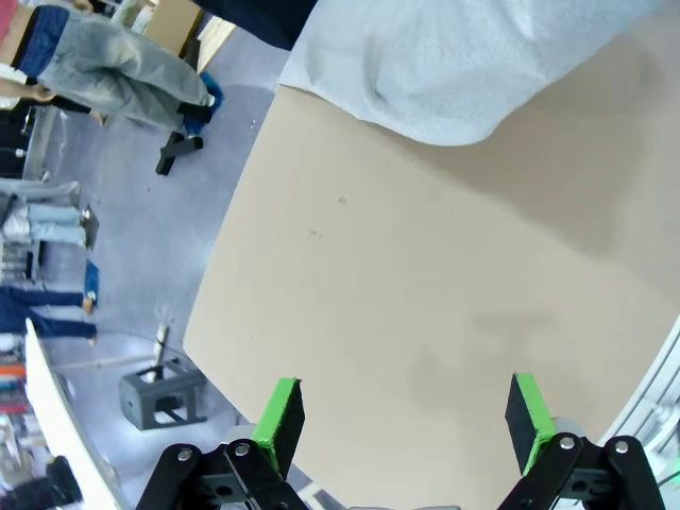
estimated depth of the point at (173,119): 1941 millimetres.
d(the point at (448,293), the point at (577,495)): 331 millimetres.
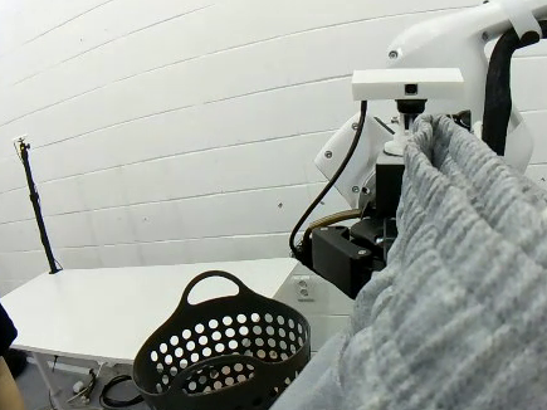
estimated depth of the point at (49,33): 1972 millimetres.
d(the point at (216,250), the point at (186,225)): 176 millimetres.
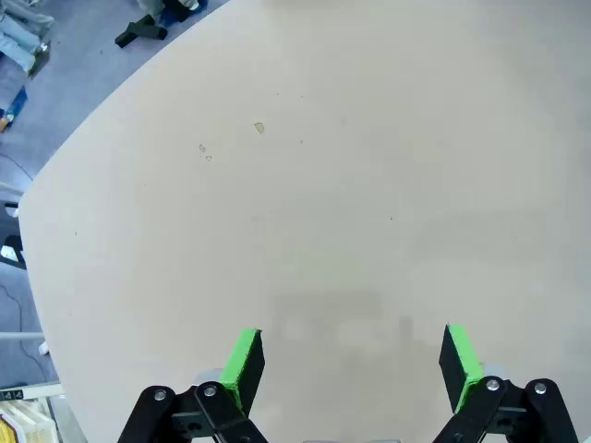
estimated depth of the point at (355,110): 265 millimetres.
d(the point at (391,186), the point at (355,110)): 73 millimetres.
